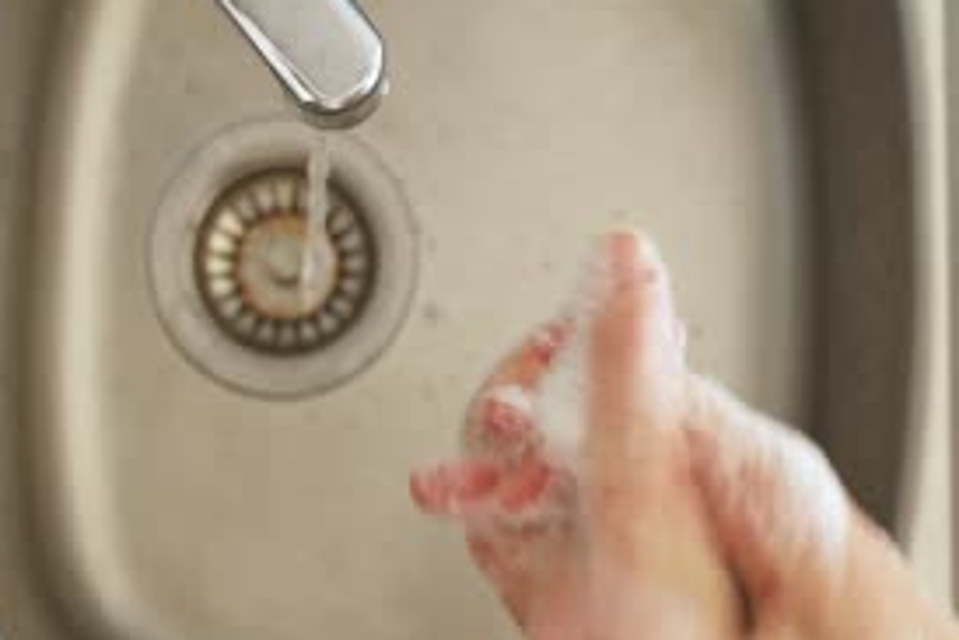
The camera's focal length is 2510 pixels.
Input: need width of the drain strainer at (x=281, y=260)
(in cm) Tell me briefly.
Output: Just about 11.3 cm.
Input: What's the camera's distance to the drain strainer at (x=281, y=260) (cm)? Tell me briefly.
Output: About 104.3 cm from the camera.
